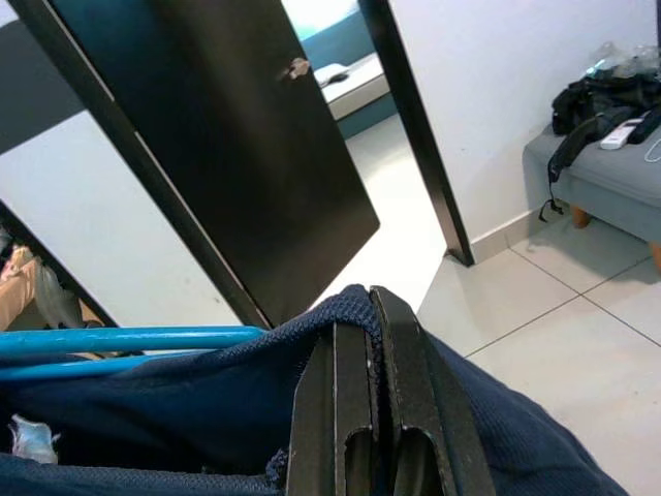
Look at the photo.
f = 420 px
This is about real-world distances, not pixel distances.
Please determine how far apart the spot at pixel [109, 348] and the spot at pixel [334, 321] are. Roughly 6.9 centimetres in a straight line.
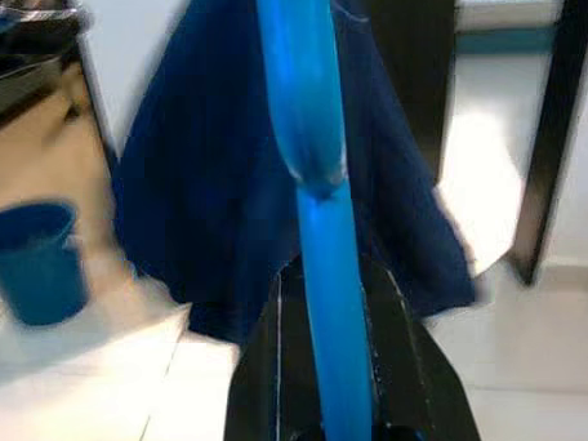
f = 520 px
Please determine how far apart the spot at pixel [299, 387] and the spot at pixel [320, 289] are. Roughly 1.6 centimetres in a straight line.
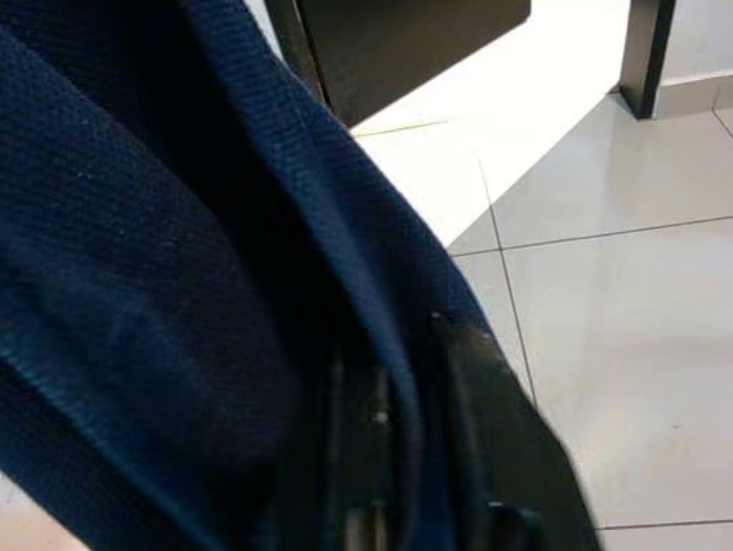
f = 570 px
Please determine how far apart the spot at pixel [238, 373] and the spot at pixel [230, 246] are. Roughly 1.9 centimetres in a straight line.
